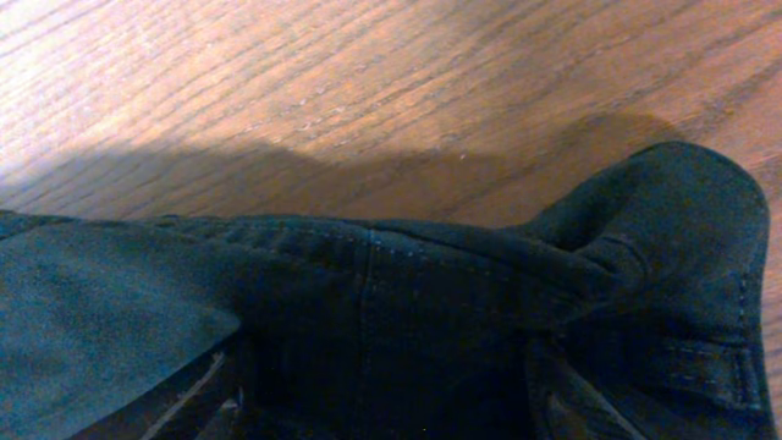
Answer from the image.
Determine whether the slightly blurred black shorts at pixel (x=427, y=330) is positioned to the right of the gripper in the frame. Yes.
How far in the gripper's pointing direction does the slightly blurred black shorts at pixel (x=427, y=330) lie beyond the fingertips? 0.3 inches.
